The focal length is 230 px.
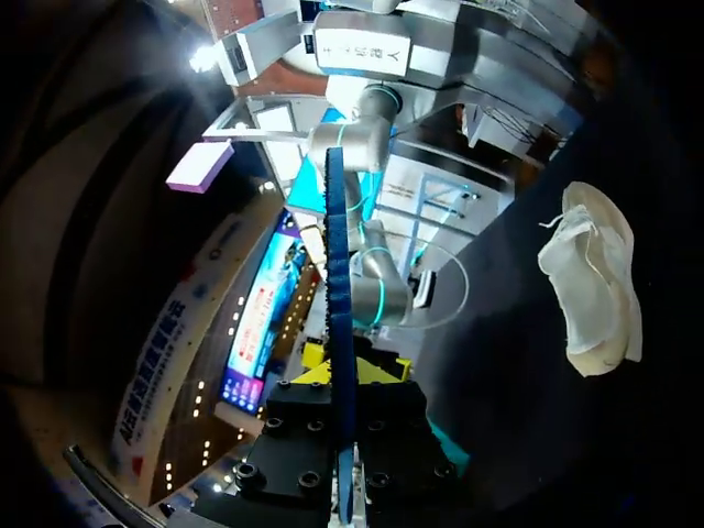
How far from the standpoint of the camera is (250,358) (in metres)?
5.40

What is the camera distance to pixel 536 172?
4.243ft

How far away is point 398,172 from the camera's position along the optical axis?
3345 millimetres

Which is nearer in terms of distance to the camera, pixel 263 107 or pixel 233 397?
pixel 263 107

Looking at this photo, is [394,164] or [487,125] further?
[394,164]

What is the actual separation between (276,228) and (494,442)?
20.955 ft

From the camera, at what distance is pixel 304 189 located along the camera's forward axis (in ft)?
5.58

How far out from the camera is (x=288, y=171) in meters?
4.03

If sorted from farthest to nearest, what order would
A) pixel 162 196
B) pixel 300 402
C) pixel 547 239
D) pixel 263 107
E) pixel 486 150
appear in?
pixel 162 196
pixel 263 107
pixel 486 150
pixel 547 239
pixel 300 402

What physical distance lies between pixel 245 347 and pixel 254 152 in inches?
184.90

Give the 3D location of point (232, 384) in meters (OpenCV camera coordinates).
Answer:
(-3.225, 3.161, 5.252)

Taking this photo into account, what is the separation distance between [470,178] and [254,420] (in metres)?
7.07

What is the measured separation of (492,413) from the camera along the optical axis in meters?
0.34

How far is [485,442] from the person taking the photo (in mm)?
311

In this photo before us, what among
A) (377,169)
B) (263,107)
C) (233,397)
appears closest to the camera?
(377,169)

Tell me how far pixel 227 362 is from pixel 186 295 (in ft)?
7.04

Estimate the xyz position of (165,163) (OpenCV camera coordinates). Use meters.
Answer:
(-3.119, -1.793, 2.701)

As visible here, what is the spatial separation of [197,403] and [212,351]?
1.58 m

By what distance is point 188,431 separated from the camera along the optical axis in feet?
12.48

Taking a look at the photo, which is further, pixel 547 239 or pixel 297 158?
pixel 297 158

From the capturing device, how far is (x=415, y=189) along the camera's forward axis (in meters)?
3.58

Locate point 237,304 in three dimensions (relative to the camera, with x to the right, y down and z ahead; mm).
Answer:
(-2943, 906, 5524)

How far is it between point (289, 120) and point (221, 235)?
351.6 cm
